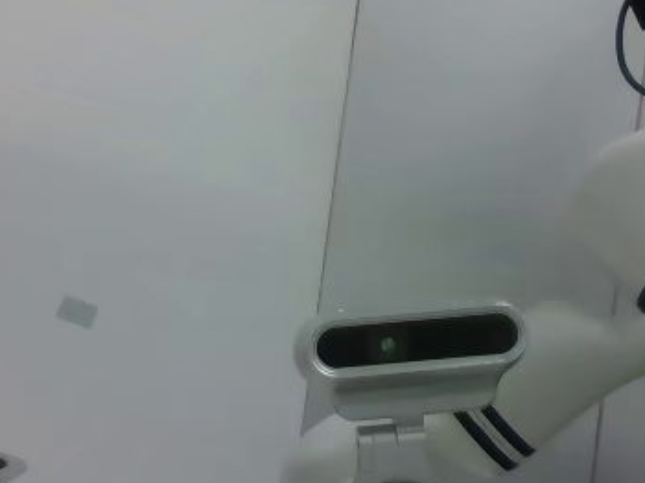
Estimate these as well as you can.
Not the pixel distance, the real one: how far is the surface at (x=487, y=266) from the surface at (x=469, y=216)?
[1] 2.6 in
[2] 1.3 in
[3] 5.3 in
[1]
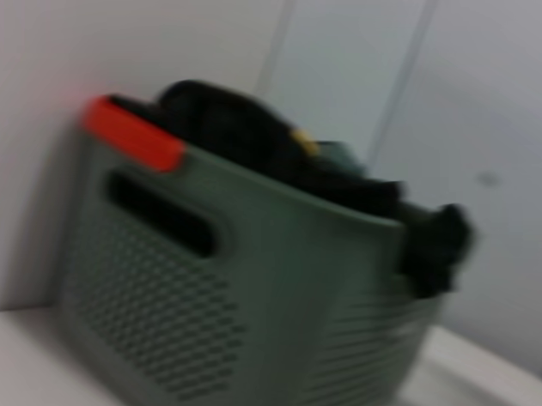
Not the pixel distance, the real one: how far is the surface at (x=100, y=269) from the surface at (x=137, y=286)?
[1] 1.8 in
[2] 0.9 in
[1]
